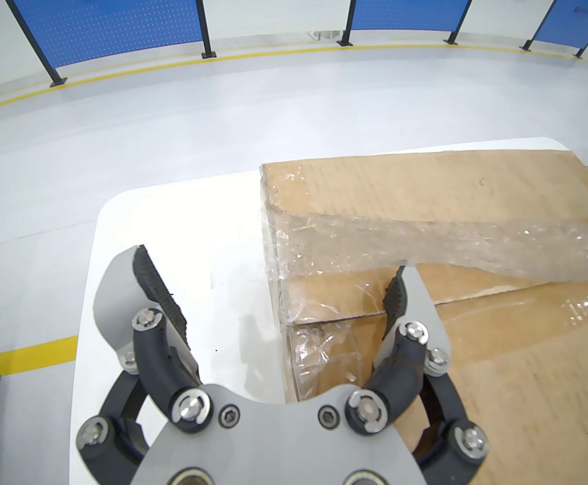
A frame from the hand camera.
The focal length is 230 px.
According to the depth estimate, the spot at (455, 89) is 215 cm from the camera.
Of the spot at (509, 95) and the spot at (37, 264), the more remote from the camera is the spot at (509, 95).
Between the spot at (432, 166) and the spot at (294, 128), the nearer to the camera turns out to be the spot at (432, 166).
